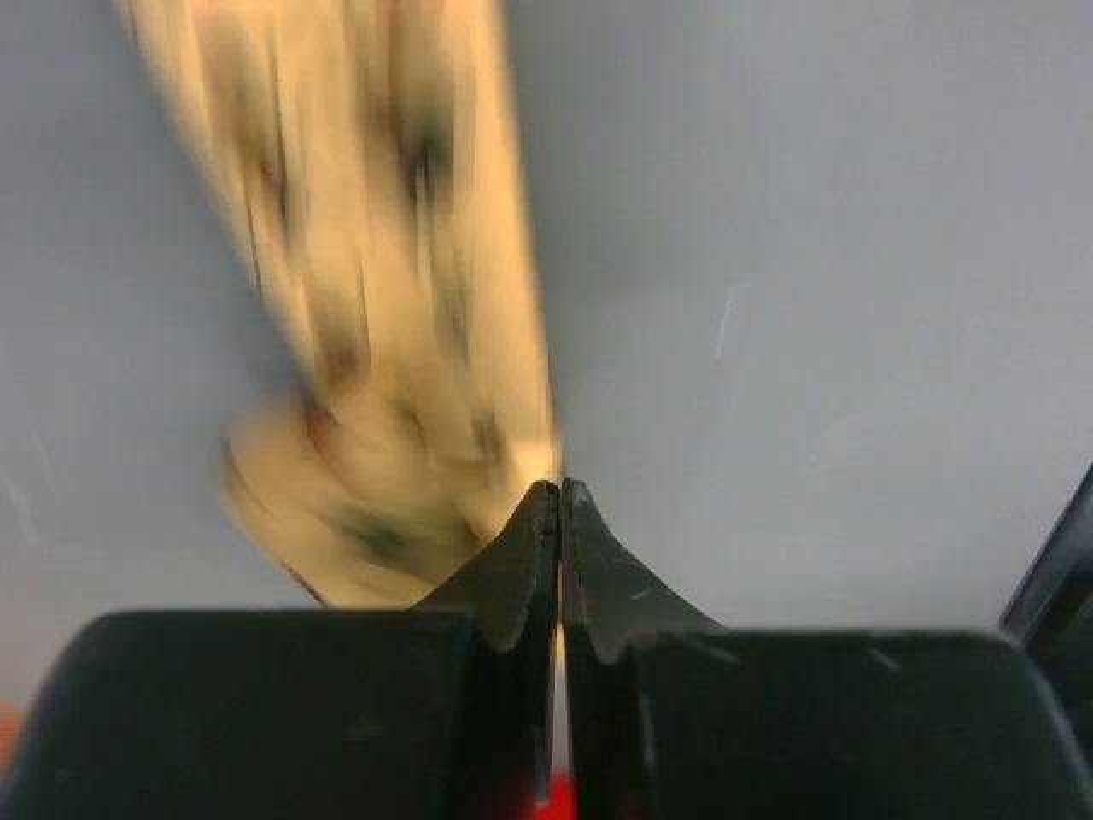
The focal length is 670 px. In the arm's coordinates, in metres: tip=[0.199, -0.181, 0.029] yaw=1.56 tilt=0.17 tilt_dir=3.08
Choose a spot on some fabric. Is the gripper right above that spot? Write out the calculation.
Fabric: pixel (347, 127)
Going straight down, the gripper lands at: (559, 452)
Error right in the picture ≈ -0.035 m
Error up in the picture ≈ 0.076 m
Picture right, in the arm's axes = (cos(yaw), sin(yaw)) = (cos(1.56), sin(1.56)) = (0.011, 1.000)
Picture up, in the arm's axes = (-sin(yaw), cos(yaw)) = (-1.000, 0.011)
Move = error right × picture right + error up × picture up = -0.035 × (0.011, 1.000) + 0.076 × (-1.000, 0.011) = (-0.076, -0.034) m
Target = tip + move = (0.199, -0.181) + (-0.076, -0.034) = (0.123, -0.215) m
Distance to move = √((-0.076)² + (-0.034)²) = 0.083 m
Lined up (within 0.02 m)? 0.083 ≥ 0.02, so no
